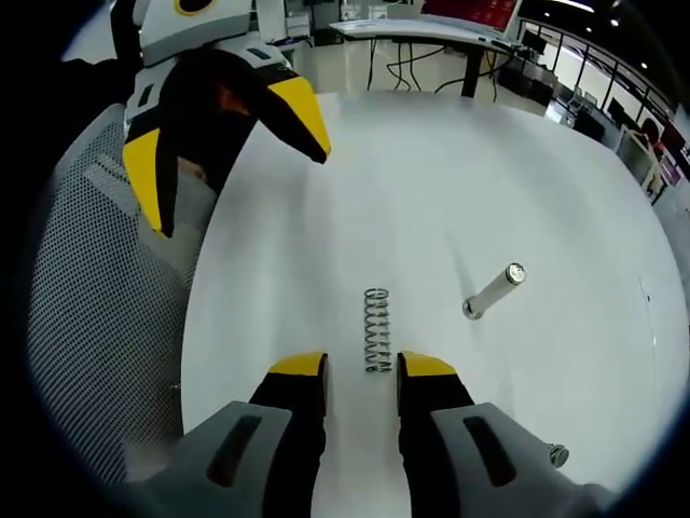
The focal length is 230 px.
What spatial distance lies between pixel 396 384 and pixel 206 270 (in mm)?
171

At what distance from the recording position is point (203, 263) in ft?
0.550

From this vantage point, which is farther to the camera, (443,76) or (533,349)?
(443,76)

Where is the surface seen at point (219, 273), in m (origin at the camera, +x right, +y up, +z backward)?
(-0.111, -0.017, -0.162)

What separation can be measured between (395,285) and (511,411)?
0.422ft

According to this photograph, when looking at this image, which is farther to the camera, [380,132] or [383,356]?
[380,132]

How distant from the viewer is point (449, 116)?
0.293 m

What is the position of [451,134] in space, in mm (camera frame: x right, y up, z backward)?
(131, 161, -260)

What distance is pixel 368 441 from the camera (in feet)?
0.326

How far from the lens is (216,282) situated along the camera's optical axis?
0.519ft

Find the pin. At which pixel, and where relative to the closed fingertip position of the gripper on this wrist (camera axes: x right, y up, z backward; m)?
(493, 289), offset (0.071, 0.042, 0.019)

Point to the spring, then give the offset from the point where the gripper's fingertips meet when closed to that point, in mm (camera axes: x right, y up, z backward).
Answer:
[376, 329], offset (10, 13, -12)

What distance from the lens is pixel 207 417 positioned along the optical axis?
102 mm

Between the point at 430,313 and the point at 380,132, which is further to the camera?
the point at 380,132

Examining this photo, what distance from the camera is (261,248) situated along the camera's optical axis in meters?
0.173

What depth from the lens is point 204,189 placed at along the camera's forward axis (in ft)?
0.666

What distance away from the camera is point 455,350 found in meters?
0.127

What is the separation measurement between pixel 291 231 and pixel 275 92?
11.9cm

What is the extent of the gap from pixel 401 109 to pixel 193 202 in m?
0.316
